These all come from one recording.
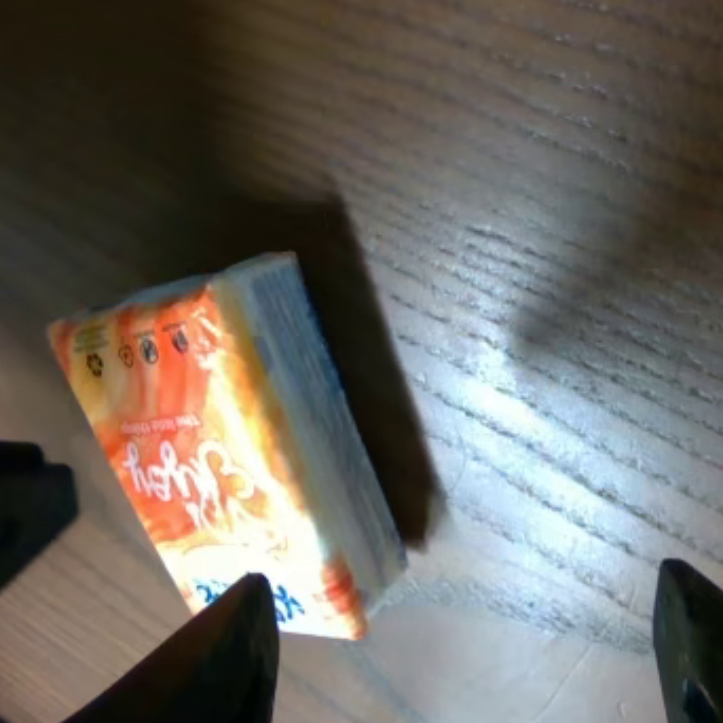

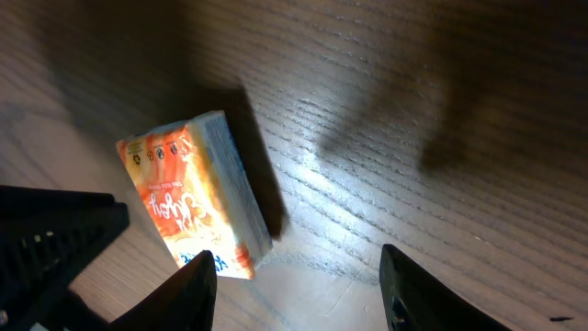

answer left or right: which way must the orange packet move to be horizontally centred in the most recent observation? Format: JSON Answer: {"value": "right"}
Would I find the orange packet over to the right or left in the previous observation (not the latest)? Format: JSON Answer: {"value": "left"}
